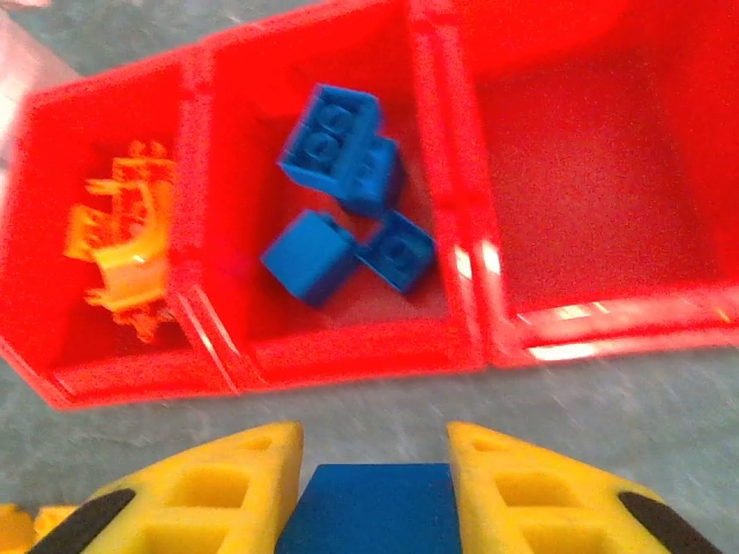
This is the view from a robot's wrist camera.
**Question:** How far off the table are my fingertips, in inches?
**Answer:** 5.5 inches

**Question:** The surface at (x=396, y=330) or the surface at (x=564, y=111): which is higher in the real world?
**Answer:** The surface at (x=396, y=330)

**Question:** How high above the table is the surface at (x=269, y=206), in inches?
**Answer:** 0.6 inches

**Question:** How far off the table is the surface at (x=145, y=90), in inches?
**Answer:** 2.7 inches

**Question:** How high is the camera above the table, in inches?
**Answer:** 9.3 inches

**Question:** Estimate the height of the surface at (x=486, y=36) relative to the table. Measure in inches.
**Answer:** 1.6 inches

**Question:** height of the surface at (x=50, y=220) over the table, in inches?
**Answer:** 2.3 inches

